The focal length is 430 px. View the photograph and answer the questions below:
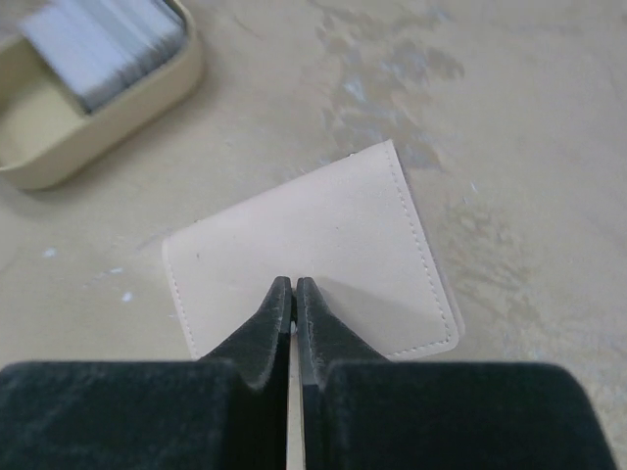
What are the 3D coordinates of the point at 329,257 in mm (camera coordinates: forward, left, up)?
(155, -6, -8)

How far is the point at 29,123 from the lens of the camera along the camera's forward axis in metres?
0.34

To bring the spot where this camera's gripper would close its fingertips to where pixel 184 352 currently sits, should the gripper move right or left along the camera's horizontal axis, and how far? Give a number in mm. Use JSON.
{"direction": "left", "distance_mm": 80}

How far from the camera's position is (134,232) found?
0.31 m

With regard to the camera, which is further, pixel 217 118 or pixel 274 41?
pixel 274 41

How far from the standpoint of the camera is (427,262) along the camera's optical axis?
5.80 inches

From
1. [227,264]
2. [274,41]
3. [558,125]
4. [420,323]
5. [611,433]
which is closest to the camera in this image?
[420,323]

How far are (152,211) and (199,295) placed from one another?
6.62 inches

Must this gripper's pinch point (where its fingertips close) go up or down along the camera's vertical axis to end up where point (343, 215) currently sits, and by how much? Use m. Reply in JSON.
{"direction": "up", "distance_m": 0.025}

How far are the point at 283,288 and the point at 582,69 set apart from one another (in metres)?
0.34

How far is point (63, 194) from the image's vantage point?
0.32m

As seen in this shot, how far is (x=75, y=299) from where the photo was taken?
29.5cm

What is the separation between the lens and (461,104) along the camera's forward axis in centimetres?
33.6

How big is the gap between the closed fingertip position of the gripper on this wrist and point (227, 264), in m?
0.03

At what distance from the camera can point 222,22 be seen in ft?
1.20

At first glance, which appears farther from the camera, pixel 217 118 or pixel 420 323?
pixel 217 118

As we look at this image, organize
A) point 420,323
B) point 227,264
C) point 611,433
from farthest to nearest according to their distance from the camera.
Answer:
point 611,433
point 227,264
point 420,323

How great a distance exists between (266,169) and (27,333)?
206 millimetres

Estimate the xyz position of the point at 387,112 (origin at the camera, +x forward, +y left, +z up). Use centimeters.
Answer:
(33.5, -5.7, 9.6)

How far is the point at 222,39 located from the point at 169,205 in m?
0.15

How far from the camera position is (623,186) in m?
0.31

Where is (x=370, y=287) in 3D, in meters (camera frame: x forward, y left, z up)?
(0.151, -0.020, -0.019)

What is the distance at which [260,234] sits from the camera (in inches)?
6.43

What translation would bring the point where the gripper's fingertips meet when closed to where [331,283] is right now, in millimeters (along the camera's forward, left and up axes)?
(5, -13, 0)

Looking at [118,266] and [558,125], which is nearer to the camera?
[118,266]

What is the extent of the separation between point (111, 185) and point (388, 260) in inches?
9.98

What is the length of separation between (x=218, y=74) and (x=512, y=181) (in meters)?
0.24
